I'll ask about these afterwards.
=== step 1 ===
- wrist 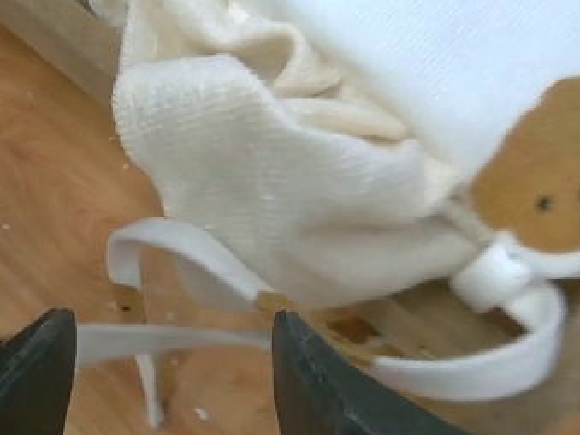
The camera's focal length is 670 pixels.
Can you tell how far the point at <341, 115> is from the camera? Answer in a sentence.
The photo places the point at <341, 115> at a depth of 16.3 cm.
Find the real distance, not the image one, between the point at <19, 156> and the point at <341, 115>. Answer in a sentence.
distance from the point at <19, 156> to the point at <341, 115> is roughly 22.7 cm
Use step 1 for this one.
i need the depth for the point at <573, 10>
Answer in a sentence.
The photo places the point at <573, 10> at a depth of 16.3 cm.
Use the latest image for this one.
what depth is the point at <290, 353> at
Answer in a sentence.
Seen from the camera, the point at <290, 353> lies at a depth of 12.5 cm.
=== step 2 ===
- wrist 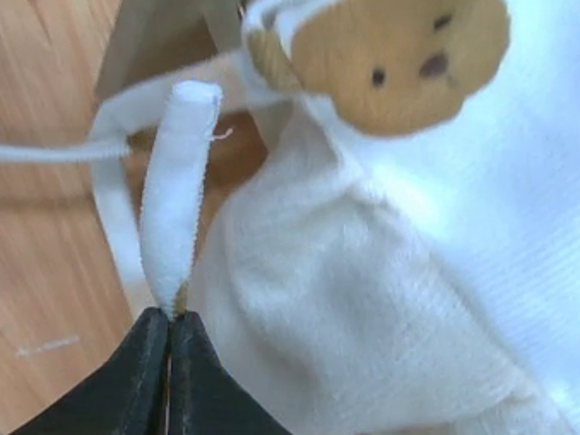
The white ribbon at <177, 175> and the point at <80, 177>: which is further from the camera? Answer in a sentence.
Given the white ribbon at <177, 175> and the point at <80, 177>, the farther one from the lens is the point at <80, 177>.
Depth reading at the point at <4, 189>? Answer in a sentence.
In camera coordinates, the point at <4, 189> has a depth of 22.3 cm.
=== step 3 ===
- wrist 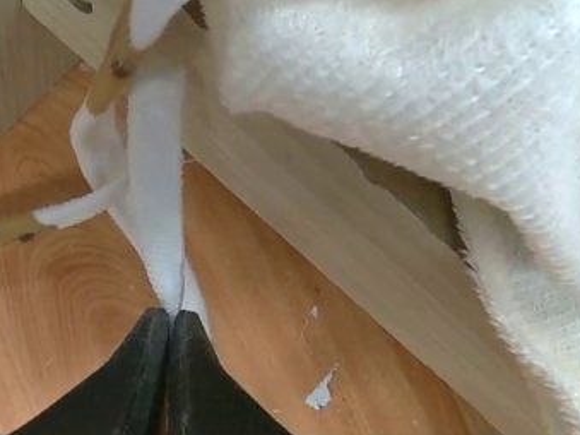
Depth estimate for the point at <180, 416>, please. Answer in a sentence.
Relative to the camera, the point at <180, 416> sits at a depth of 8.5 cm.
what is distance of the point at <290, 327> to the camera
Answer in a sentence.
The photo places the point at <290, 327> at a depth of 23.2 cm.
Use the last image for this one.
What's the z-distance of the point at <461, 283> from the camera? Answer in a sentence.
Seen from the camera, the point at <461, 283> lies at a depth of 12.0 cm.
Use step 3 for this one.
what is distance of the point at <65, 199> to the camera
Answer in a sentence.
The camera's distance to the point at <65, 199> comes out to 21.5 cm.
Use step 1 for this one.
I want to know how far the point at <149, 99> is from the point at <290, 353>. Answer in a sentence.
The point at <290, 353> lies at a distance from the point at <149, 99> of about 8.2 cm.
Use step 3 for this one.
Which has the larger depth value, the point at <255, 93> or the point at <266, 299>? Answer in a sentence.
Comparing how far the point at <255, 93> and the point at <266, 299> are from the camera, the farther is the point at <266, 299>.
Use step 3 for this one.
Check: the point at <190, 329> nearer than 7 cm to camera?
no
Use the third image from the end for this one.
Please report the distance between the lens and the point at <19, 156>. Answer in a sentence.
From the lens, the point at <19, 156> is about 33.1 cm away.
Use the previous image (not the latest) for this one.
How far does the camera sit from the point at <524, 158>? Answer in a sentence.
The range from the camera to the point at <524, 158> is 11.9 cm.
